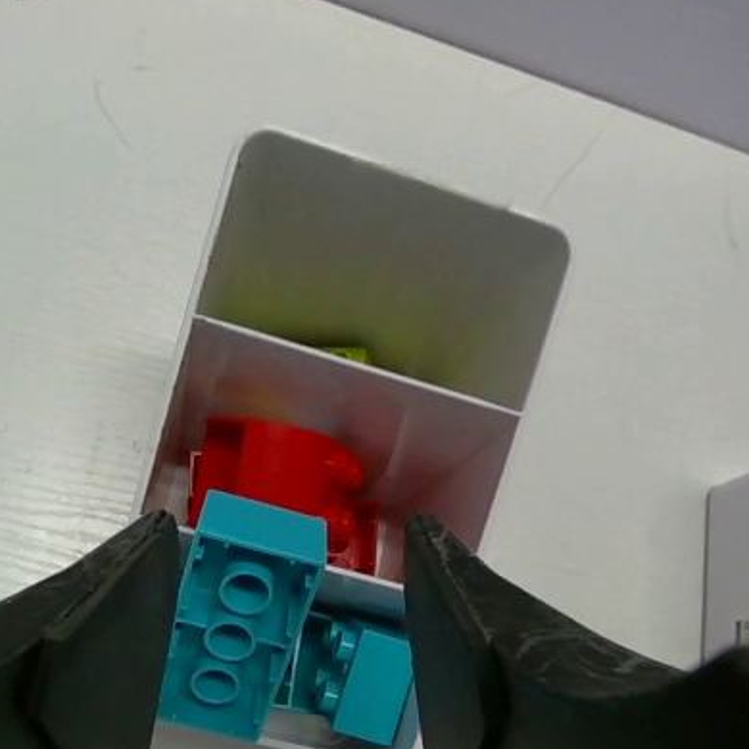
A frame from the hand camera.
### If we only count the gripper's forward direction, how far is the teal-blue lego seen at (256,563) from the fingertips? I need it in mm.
10 millimetres

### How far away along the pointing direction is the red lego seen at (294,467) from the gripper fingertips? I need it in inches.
1.8 inches

